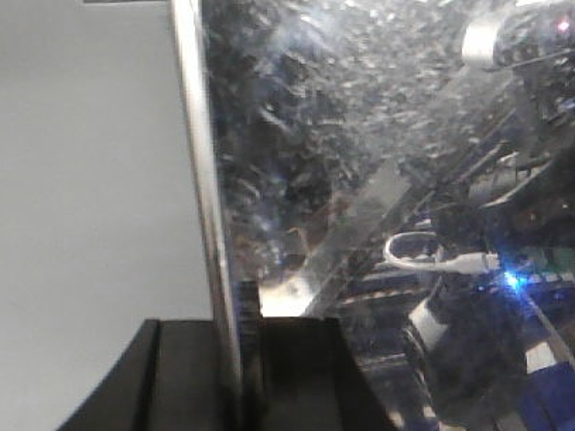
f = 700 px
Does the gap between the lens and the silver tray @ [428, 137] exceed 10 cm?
Yes.

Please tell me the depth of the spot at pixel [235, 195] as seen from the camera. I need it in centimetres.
15.2 cm.

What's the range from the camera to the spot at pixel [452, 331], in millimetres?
Its depth is about 216 mm.

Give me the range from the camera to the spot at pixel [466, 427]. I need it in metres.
Roughly 0.225 m.

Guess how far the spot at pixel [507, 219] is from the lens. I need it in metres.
The depth is 0.210 m.

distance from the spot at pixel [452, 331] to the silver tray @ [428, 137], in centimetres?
The distance is about 6.2 cm.

